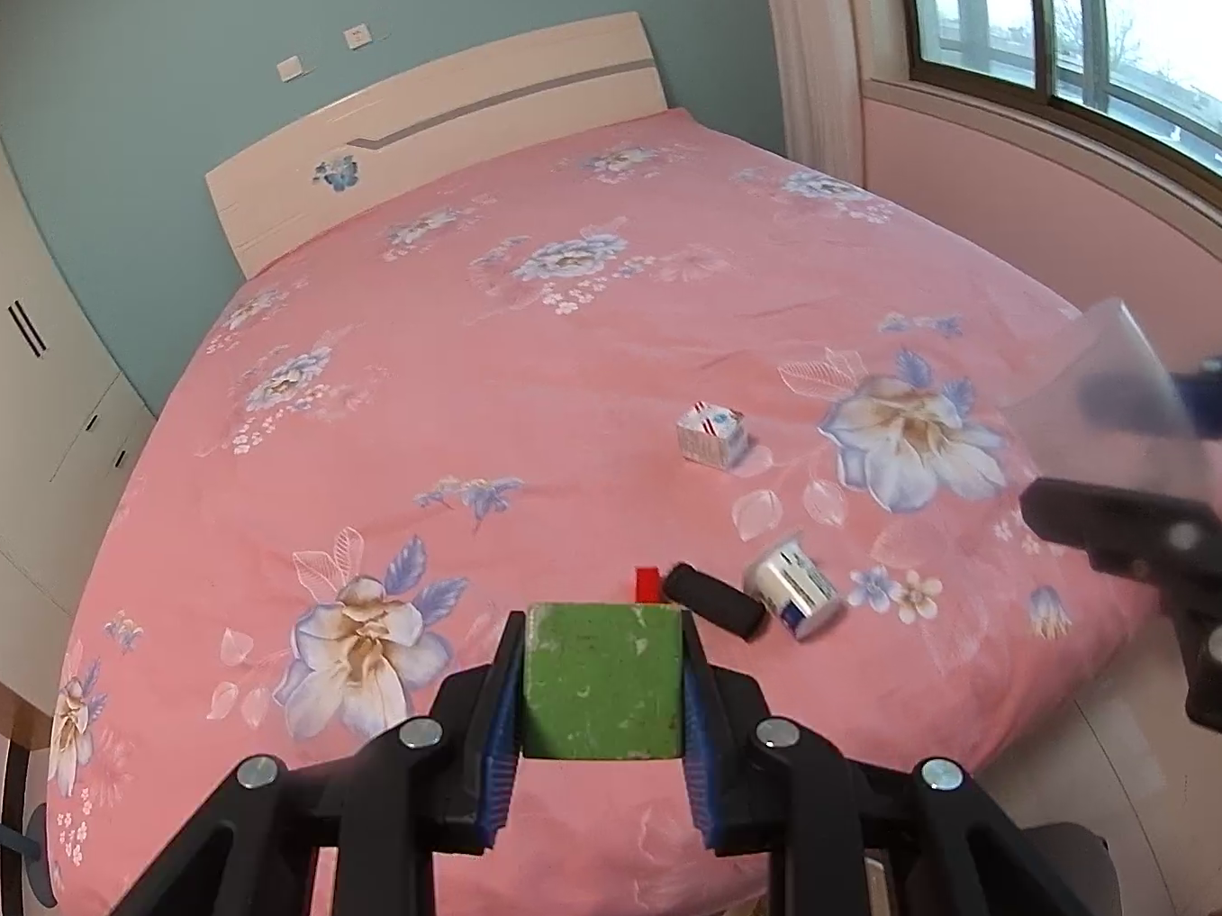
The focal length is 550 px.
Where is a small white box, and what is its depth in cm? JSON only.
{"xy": [711, 434], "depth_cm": 52.2}
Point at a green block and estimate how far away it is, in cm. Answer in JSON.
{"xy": [601, 666], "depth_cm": 9.5}
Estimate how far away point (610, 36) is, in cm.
154.5
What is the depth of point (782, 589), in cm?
39.4
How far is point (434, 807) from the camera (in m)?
0.067
